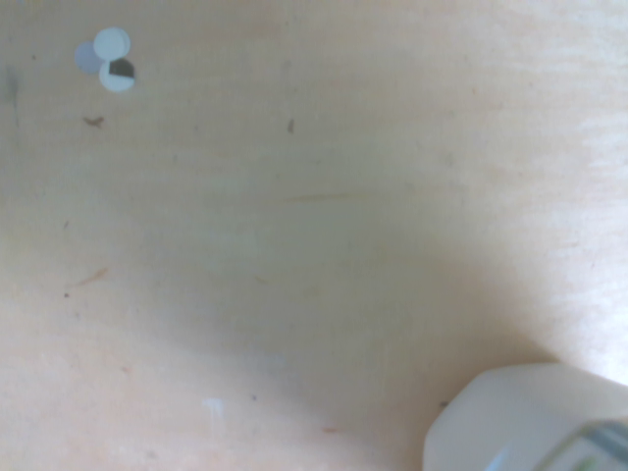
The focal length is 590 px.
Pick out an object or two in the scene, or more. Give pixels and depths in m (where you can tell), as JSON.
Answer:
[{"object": "drawer floor", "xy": [295, 246], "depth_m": 0.152}, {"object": "mug", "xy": [530, 423]}]

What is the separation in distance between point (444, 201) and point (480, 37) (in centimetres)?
4.0

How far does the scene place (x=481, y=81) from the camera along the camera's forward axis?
0.145m

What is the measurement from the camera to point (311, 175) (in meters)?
0.149

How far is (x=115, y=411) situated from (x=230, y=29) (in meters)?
0.102

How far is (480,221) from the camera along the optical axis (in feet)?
0.492

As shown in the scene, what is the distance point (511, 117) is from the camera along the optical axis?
0.478 feet

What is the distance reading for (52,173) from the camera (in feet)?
0.490

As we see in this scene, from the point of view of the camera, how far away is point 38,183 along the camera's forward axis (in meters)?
0.150

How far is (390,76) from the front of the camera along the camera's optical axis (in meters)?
0.145

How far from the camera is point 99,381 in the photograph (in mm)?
157

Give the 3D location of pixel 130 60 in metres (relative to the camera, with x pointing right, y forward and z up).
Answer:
(-0.045, 0.144, 0.041)

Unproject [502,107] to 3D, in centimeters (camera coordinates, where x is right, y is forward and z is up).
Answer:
(4.6, 14.5, 3.0)

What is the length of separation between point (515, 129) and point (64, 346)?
0.417 ft

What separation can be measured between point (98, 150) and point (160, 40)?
31 mm
